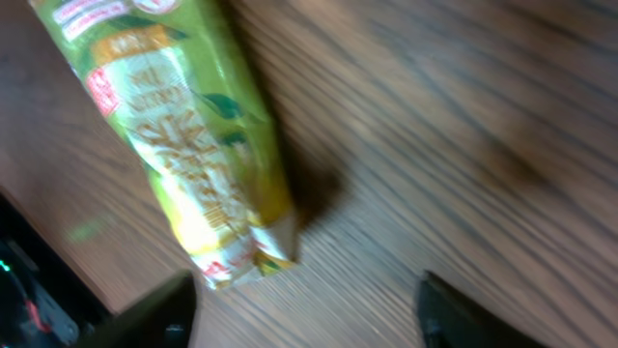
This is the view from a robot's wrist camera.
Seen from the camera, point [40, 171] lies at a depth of 11 in.
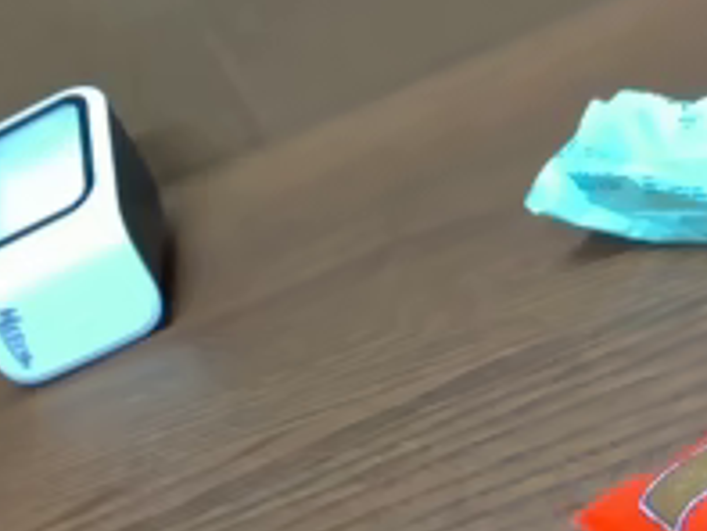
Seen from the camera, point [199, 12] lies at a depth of 25 in.
